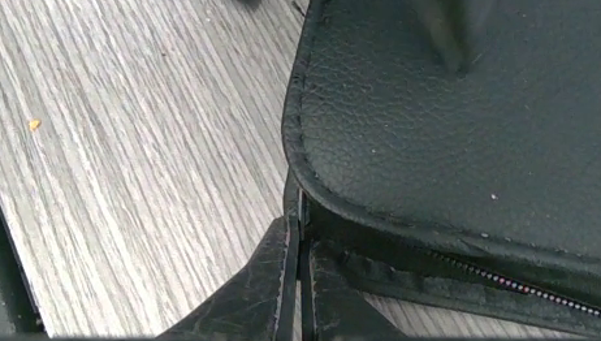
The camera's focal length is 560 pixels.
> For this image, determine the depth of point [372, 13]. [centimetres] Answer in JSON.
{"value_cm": 14.5}
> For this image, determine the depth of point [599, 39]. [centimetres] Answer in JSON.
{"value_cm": 13.8}
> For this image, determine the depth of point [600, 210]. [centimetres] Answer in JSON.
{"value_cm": 12.5}
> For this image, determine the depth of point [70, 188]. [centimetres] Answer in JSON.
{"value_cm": 17.0}
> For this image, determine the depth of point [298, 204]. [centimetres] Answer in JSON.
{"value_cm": 15.6}
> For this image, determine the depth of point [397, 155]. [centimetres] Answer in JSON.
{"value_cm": 13.1}
